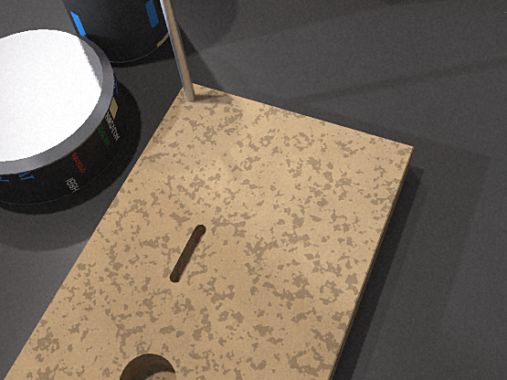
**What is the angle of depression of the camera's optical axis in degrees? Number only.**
59

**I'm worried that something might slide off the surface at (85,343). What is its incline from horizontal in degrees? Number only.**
0

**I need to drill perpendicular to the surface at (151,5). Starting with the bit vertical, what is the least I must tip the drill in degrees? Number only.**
90

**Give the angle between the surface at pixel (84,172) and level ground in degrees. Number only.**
90

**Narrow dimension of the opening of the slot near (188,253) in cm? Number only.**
0.5

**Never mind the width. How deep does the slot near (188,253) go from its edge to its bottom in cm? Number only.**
0.7

